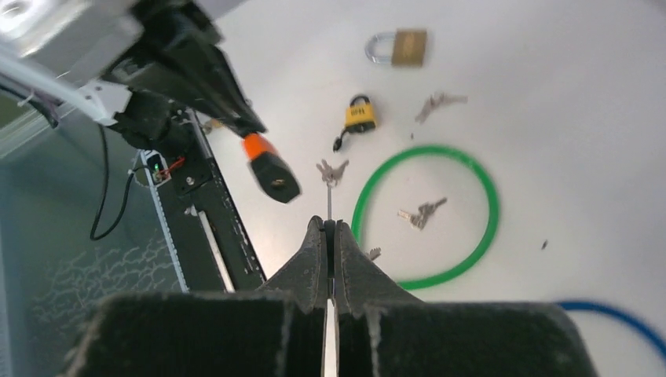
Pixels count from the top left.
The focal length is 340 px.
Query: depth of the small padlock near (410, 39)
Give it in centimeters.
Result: Approx. 56 cm
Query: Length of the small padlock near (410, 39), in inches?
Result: Approx. 4 in
